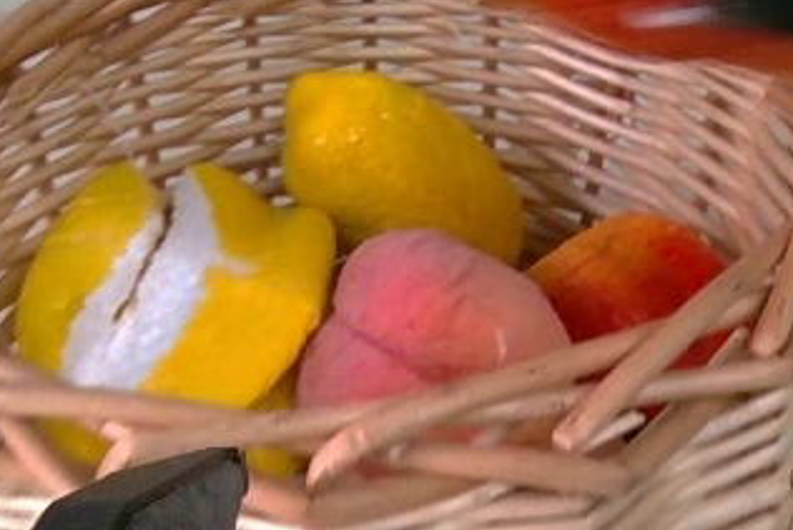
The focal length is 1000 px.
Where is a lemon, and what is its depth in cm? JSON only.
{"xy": [377, 151], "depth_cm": 25.2}
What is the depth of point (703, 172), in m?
0.244
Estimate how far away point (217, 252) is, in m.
0.224
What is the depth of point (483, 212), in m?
0.263
